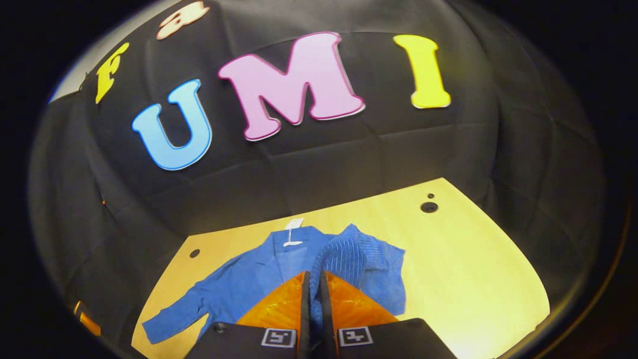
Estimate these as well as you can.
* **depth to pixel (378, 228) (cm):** 51
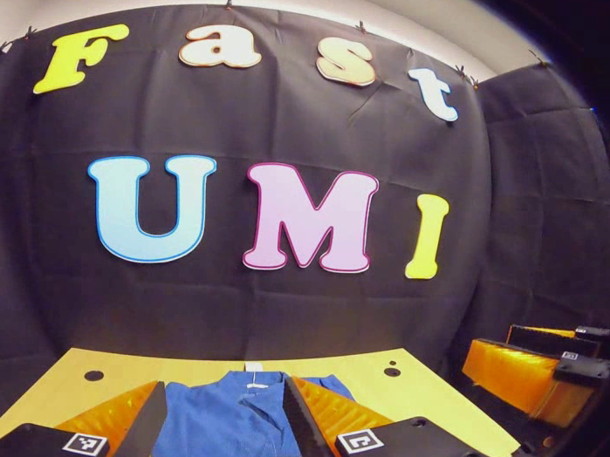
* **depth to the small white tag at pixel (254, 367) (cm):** 68
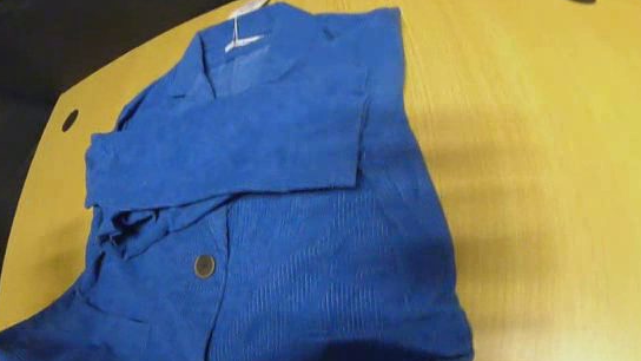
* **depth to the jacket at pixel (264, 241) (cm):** 28
